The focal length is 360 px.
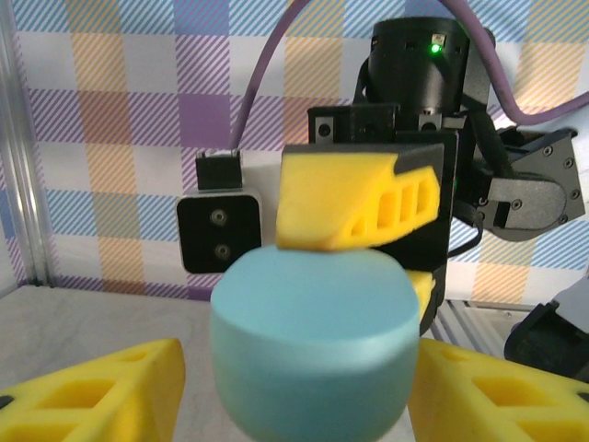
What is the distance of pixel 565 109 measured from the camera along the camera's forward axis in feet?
0.79

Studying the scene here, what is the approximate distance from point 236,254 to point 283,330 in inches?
4.86

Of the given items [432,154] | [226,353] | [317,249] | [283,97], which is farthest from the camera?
[283,97]

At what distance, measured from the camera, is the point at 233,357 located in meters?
0.06

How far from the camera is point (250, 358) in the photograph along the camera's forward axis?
0.06 metres

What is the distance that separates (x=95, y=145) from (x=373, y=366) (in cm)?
69.5

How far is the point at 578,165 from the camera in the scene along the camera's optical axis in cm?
21.9

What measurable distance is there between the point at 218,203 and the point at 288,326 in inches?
4.74

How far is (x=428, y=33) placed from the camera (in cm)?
19.4

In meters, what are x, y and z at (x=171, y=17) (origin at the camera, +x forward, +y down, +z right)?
(0.562, -0.320, -0.184)

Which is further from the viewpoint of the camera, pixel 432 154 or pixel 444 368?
pixel 432 154

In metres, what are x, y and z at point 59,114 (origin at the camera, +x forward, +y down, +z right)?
(0.623, -0.187, -0.400)

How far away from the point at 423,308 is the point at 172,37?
59.5 cm

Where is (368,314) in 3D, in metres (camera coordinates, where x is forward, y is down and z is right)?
(0.066, 0.017, 0.014)

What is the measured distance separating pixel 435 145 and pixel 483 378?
0.07 m

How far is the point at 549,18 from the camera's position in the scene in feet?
1.70

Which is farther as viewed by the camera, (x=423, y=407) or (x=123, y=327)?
(x=123, y=327)

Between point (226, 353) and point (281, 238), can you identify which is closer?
point (226, 353)

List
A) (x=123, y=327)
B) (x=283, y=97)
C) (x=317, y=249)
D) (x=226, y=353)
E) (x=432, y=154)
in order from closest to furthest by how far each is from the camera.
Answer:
(x=226, y=353) → (x=317, y=249) → (x=432, y=154) → (x=123, y=327) → (x=283, y=97)

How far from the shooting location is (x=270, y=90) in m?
0.58

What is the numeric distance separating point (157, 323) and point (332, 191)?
0.53m

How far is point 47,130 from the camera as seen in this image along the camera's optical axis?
0.63 meters

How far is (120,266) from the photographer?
704mm
